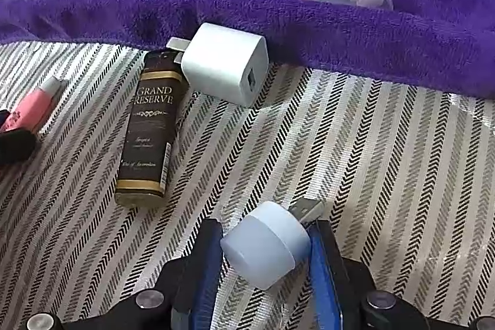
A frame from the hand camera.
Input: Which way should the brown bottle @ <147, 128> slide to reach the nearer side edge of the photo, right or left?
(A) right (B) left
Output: (B)
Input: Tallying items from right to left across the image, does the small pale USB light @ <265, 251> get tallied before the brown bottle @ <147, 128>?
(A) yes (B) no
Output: (A)
